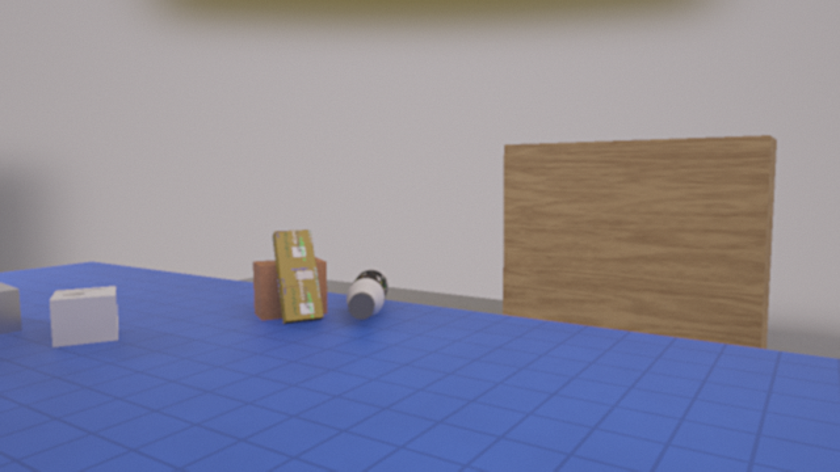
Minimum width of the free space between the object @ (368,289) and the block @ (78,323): 24.6 cm
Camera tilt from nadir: 84 deg
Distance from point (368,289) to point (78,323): 30.9 cm
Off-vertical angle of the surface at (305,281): 25 deg
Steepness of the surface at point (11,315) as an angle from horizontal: 90 deg
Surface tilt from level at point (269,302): 90 deg
